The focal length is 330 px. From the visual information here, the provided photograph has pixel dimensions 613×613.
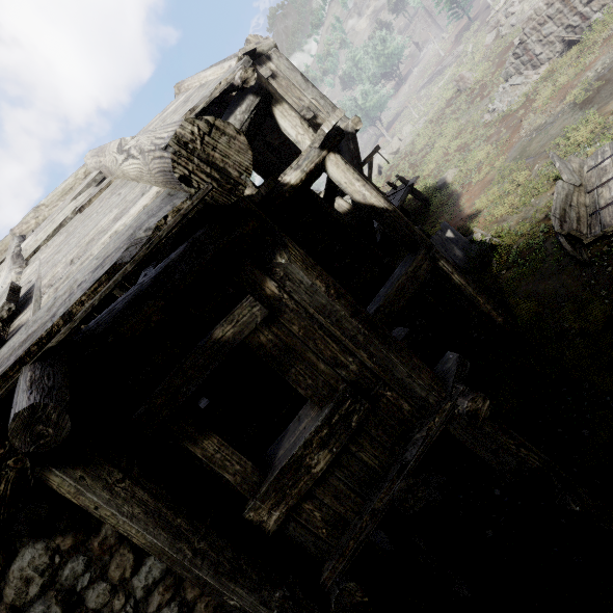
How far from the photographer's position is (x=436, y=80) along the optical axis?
46956 millimetres

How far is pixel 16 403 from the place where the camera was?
5.52ft

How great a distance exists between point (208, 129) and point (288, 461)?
2638 mm

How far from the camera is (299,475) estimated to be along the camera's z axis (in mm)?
2926

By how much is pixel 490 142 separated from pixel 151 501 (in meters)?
19.6

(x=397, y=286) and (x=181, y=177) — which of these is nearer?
(x=181, y=177)

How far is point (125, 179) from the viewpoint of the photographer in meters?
4.02

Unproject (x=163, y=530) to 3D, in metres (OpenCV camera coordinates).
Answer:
(-1.04, 1.63, 2.51)

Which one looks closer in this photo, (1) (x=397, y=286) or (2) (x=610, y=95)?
(1) (x=397, y=286)

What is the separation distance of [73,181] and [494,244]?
1109 centimetres

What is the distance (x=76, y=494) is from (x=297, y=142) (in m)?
5.51

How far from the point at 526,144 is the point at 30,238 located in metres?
15.8

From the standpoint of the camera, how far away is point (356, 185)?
19.0 ft

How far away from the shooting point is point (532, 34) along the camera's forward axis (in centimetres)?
1501

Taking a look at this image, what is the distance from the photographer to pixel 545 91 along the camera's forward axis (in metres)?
14.1

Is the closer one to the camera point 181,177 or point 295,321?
point 181,177

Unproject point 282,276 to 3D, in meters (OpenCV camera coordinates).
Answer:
(-0.21, -0.27, 2.98)

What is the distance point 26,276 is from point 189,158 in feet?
9.95

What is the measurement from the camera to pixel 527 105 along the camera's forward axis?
15085 millimetres

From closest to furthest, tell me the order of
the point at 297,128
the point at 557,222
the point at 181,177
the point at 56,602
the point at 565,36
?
the point at 181,177 < the point at 56,602 < the point at 297,128 < the point at 557,222 < the point at 565,36

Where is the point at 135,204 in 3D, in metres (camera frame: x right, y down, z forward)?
(-1.53, -0.92, 3.00)

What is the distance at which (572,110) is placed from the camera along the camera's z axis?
11165 millimetres

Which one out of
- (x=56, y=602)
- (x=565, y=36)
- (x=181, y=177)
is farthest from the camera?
(x=565, y=36)
